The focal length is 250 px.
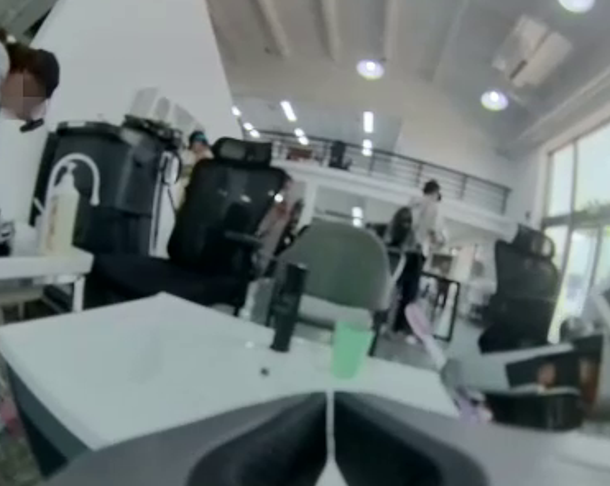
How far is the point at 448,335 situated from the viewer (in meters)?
2.364

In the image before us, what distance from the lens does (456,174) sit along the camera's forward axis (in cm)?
546.0

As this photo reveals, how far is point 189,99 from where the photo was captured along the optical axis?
2.717 m

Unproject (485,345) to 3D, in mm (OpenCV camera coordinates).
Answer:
(886, 493, 970)

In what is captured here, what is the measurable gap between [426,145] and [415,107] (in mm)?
1002

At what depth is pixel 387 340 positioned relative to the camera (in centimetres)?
213.2

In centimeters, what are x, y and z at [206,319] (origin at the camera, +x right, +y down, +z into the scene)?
(-22.1, 16.6, 51.8)

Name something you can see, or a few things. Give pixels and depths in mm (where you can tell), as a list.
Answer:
- cup (352, 345): 393 mm
- faucet (63, 217)
- counter (127, 363): 297 mm

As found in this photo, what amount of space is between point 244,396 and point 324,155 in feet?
20.926

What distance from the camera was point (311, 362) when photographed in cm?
43.9

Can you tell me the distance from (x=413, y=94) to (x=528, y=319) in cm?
628.2

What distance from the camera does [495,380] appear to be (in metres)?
0.131

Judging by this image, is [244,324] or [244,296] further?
[244,296]

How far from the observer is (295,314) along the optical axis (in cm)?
46.3

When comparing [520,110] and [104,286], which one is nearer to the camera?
[104,286]

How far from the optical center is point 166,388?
0.912 feet

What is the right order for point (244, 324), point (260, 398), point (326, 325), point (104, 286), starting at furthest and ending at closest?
point (326, 325) > point (104, 286) > point (244, 324) > point (260, 398)

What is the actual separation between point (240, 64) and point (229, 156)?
660.8 centimetres
